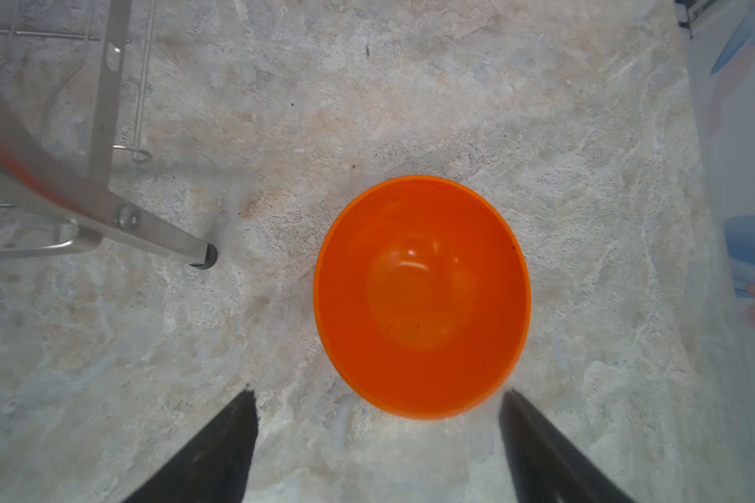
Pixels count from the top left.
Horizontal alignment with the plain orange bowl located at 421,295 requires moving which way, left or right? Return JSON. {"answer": "right"}
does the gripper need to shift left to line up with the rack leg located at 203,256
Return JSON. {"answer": true}
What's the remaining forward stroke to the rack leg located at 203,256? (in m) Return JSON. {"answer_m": 0.090}
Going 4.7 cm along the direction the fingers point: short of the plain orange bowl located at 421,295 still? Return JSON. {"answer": true}
